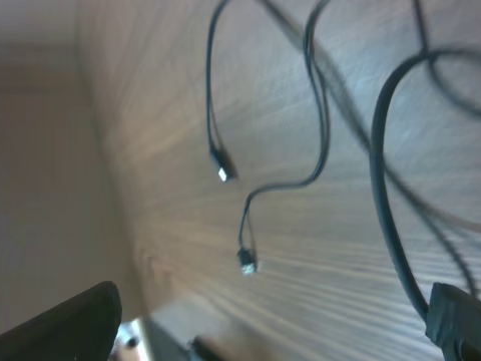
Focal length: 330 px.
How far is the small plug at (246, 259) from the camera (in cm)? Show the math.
Physical span ≈ 3.1 cm
Opposite edges: (244, 248), (250, 273)
Span in pixels = sqrt((250 - 244)^2 + (273 - 248)^2) = 26 px
Distance = focal length * physical span / span in pixels = 330 * 3.1 / 26 = 39.3 cm
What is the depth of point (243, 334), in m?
0.44
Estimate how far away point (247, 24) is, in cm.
27.4
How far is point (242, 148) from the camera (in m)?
0.33
